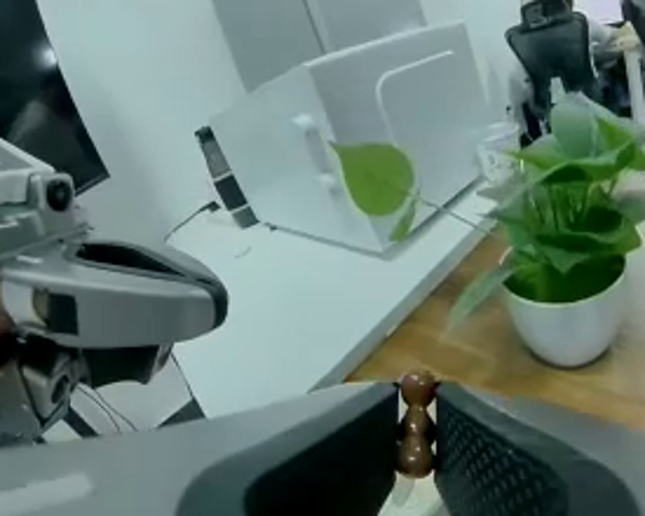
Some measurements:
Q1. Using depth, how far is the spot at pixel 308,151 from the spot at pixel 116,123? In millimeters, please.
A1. 1051 mm.

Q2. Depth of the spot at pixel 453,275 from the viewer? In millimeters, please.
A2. 404 mm.

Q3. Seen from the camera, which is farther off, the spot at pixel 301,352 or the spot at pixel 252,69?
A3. The spot at pixel 252,69.

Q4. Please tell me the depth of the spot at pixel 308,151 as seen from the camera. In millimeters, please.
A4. 432 mm.

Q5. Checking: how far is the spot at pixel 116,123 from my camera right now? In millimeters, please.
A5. 1149 mm.

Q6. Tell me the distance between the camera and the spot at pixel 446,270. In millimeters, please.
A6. 408 mm.

